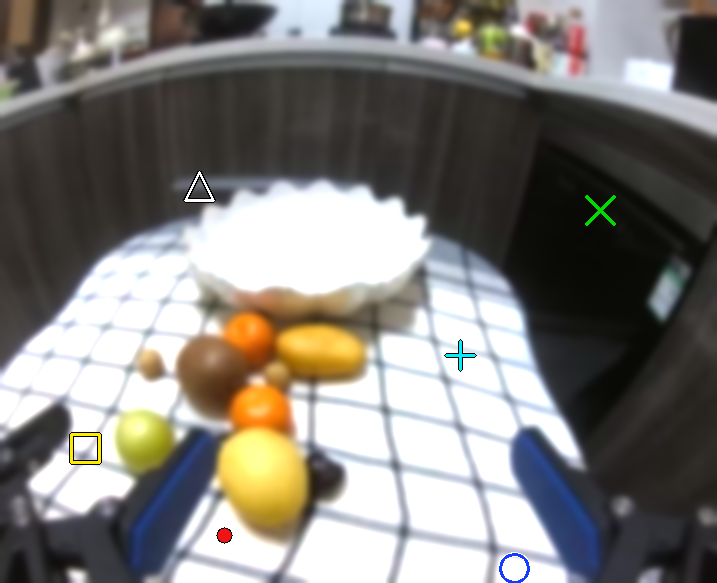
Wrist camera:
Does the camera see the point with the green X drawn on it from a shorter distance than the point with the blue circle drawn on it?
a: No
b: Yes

a

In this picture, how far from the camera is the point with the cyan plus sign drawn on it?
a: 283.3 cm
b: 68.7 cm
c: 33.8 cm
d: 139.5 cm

c

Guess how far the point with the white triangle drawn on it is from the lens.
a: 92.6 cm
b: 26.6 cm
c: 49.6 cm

a

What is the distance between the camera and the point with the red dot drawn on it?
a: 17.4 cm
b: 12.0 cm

a

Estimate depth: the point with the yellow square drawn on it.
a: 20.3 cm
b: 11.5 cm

a

